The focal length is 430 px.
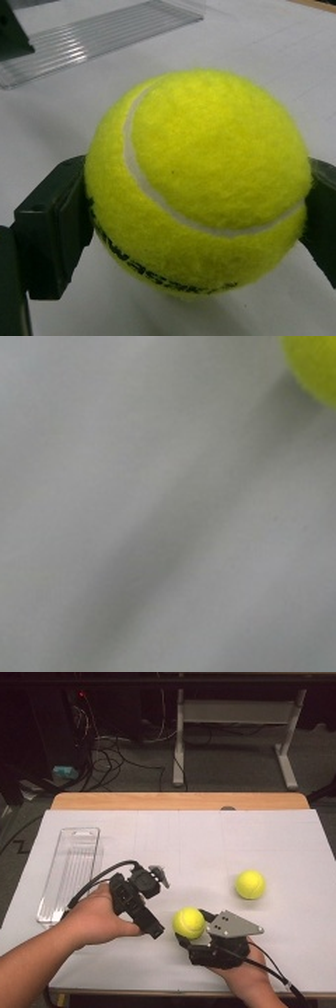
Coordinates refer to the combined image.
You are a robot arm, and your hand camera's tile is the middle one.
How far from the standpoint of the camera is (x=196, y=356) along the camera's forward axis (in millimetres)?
179

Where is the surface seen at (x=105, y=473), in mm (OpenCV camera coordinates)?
(-26, -13, 182)

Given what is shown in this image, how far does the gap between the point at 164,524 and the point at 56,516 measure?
0.046 meters

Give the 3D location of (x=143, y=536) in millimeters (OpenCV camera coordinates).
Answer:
(-11, 14, 184)

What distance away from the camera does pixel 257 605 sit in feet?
0.616

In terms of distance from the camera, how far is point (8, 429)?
7.07 inches

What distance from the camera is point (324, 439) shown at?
0.183m

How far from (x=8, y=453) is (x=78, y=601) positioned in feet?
0.229

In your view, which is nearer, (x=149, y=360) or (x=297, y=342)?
(x=297, y=342)

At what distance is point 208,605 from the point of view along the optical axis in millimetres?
187

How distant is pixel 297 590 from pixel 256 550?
26 mm

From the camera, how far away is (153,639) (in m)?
0.188

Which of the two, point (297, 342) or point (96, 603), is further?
point (96, 603)

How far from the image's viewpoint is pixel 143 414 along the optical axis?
0.181 m

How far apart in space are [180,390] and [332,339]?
0.266 feet

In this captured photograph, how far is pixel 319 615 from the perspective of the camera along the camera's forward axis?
0.619 ft

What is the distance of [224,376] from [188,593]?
9.3cm

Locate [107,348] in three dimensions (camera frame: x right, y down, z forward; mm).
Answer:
(-25, -63, 178)

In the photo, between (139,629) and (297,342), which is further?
(139,629)

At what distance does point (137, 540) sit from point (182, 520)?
21 mm

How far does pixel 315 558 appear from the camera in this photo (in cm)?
18.7
